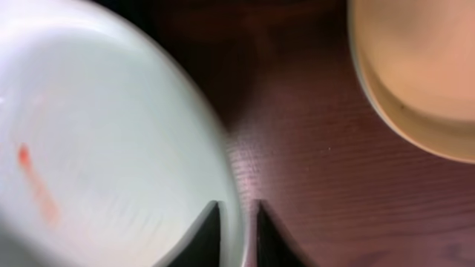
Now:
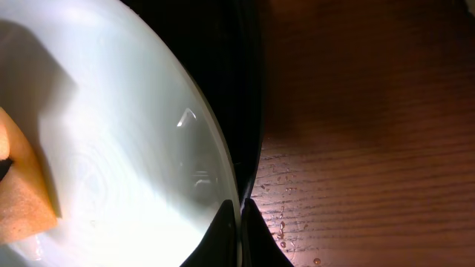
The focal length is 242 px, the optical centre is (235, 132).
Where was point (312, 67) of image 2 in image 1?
[234, 111]
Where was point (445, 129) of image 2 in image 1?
[337, 156]
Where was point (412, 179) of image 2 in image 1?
[311, 190]
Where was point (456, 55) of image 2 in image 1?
[349, 104]
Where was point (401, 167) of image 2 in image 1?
[304, 183]
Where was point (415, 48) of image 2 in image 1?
[319, 97]
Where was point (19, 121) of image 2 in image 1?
out of view
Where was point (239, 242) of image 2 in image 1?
on the gripper
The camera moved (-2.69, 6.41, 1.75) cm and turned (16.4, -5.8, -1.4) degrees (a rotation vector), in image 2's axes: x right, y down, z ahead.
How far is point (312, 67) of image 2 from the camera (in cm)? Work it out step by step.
Match in image 1: (234, 111)
Lens distortion: small
Without the rotation = (234, 111) rotated by (-16.4, 5.8, 1.4) degrees = (259, 181)
Parallax in y = 181 - 67 = 114 px
Pixels from centre = 181 - 132 = 49 px
Depth = (focal length * move down - pixels from centre * move ahead) / parallax = (242 * 6.41 - 49 * 1.75) / 114 = (1551.22 - 85.75) / 114 = 1465.47 / 114 = 12.9 cm
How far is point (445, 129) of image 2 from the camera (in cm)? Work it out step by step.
Match in image 1: (337, 156)
Lens distortion: small
Without the rotation = (337, 156) rotated by (-16.4, 5.8, 1.4) degrees = (375, 237)
Parallax in y = 237 - 129 = 108 px
Pixels from centre = 237 - 132 = 105 px
Depth = (focal length * move down - pixels from centre * move ahead) / parallax = (242 * 6.41 - 105 * 1.75) / 108 = (1551.22 - 183.75) / 108 = 1367.47 / 108 = 12.7 cm
